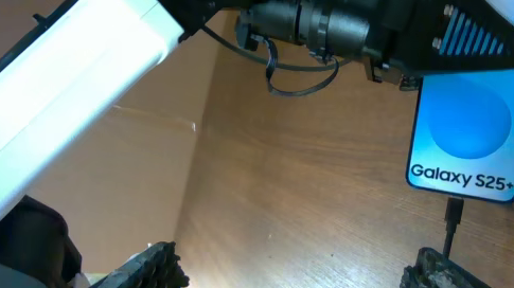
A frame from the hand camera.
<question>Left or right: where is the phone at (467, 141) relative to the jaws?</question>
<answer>right</answer>
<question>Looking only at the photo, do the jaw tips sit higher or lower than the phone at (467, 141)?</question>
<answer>lower</answer>
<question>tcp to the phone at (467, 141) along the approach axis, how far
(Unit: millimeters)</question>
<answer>160</answer>
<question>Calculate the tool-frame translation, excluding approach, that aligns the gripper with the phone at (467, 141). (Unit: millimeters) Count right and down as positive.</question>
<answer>126, 38</answer>
